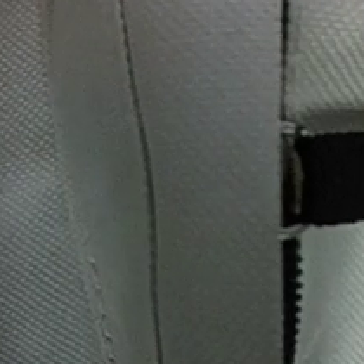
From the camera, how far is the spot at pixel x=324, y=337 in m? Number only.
0.099
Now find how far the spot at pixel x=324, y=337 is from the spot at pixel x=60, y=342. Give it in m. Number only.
0.048
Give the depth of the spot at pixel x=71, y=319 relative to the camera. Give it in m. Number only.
0.104
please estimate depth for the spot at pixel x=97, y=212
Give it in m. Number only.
0.102
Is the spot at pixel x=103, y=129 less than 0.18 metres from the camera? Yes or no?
yes
